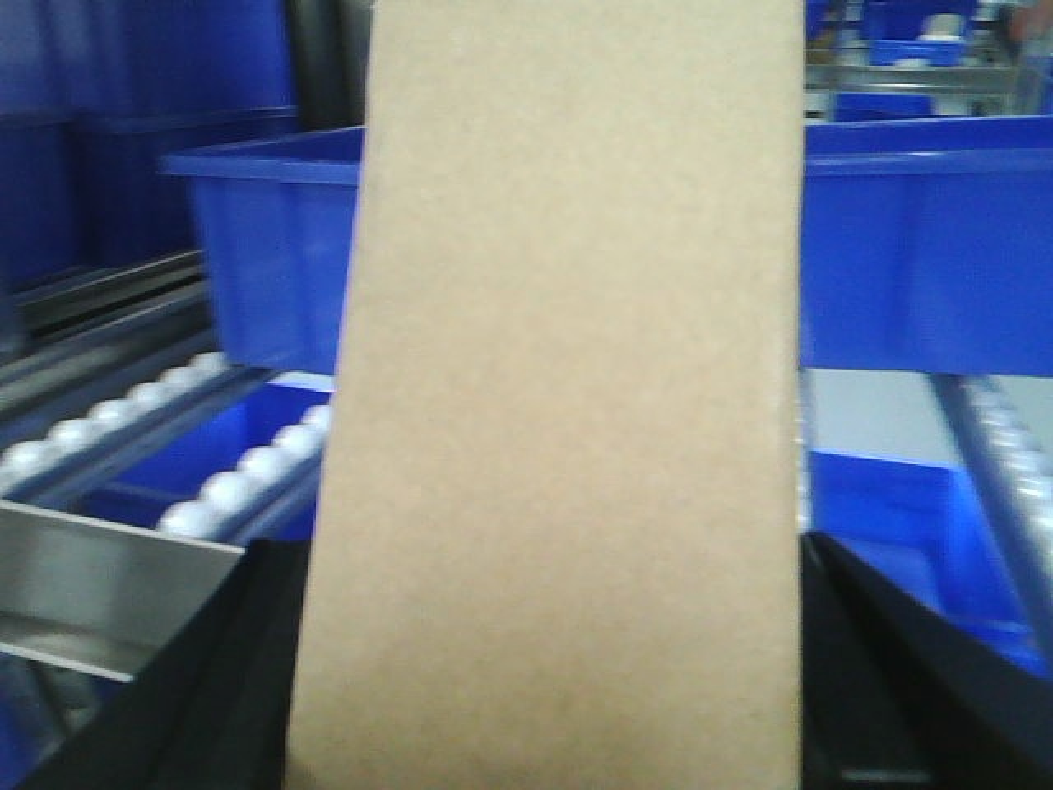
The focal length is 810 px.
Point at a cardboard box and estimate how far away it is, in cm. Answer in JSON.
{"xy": [560, 412], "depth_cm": 8.2}
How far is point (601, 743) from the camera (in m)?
0.076
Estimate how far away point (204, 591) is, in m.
0.398
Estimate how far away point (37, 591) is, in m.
0.437
